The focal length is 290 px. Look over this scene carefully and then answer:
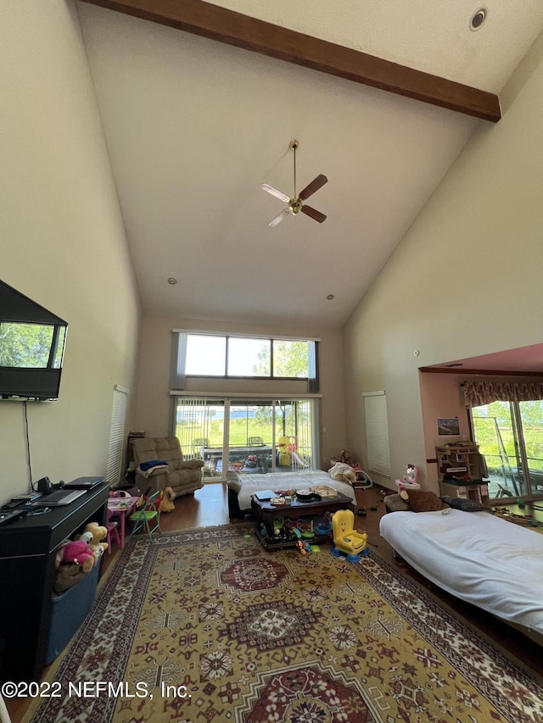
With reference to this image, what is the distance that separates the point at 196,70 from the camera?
306cm

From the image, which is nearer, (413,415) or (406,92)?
(406,92)

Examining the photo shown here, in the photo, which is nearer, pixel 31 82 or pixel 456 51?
pixel 31 82

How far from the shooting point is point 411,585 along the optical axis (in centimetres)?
255

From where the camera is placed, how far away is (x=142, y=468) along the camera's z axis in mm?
4621

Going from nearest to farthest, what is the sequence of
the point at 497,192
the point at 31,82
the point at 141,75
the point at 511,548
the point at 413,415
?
the point at 31,82 < the point at 511,548 < the point at 141,75 < the point at 497,192 < the point at 413,415

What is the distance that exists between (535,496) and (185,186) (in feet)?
25.9

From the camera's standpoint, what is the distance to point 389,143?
391cm

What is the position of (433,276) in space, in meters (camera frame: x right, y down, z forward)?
(2.60, -1.36, 4.59)

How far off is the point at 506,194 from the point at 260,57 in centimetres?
326

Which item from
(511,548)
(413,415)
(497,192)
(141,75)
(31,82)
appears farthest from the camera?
(413,415)

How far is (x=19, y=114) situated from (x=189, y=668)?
3.62 metres

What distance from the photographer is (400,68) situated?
10.5 feet

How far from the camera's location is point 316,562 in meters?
2.93

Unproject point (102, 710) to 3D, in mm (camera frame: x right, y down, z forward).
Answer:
(-894, 1847, 1510)

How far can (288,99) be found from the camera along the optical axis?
3375mm

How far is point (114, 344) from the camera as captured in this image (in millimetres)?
4254

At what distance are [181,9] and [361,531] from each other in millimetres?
5734

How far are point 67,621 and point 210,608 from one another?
3.21 feet

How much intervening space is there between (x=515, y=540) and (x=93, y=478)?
3.98m

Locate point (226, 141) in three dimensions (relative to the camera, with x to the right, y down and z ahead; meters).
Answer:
(-0.57, -2.79, 3.63)

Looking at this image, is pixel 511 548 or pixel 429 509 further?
pixel 429 509

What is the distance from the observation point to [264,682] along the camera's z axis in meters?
1.66
